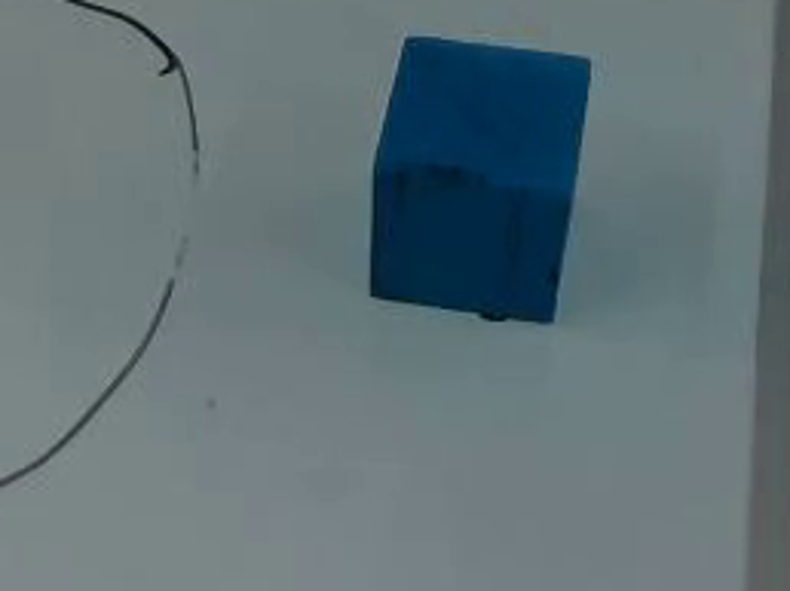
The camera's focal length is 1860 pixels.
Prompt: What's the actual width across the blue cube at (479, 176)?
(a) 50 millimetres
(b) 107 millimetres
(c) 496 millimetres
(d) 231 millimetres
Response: a

